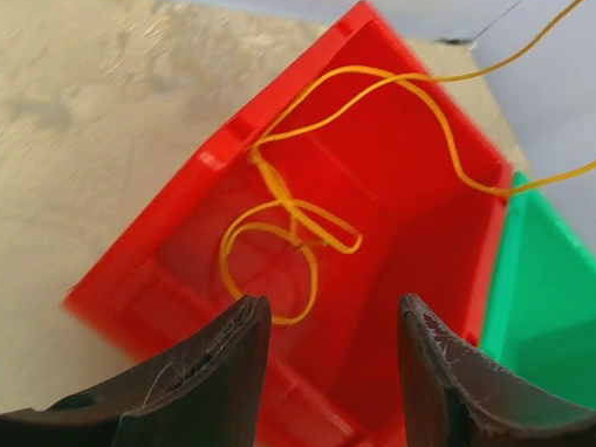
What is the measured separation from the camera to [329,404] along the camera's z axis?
17.8 centimetres

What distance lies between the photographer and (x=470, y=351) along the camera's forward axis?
0.096 meters

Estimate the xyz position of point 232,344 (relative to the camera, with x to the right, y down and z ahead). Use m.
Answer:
(-0.013, 0.025, 0.104)

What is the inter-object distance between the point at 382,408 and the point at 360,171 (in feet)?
0.479

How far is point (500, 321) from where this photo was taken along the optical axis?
7.70 inches

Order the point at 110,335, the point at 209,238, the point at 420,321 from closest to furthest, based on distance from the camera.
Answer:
1. the point at 420,321
2. the point at 110,335
3. the point at 209,238

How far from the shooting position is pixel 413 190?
285 mm

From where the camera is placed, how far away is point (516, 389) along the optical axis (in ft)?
0.250

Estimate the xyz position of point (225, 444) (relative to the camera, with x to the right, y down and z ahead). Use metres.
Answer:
(-0.014, 0.042, 0.099)

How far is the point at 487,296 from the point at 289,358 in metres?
0.091

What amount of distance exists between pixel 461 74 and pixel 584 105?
0.123 meters

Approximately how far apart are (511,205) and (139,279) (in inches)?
6.96

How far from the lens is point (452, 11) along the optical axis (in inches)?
17.33

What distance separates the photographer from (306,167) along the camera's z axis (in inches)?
11.03

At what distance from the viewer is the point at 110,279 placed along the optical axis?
158mm

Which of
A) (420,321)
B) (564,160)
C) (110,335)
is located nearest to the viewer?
(420,321)

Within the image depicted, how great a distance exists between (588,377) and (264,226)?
0.199m

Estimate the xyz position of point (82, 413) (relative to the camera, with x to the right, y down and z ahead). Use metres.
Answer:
(-0.027, 0.024, 0.067)

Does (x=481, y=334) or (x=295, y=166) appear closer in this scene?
(x=481, y=334)

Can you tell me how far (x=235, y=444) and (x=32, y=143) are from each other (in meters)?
0.153

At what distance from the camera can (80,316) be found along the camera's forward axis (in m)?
0.162

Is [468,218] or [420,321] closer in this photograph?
[420,321]
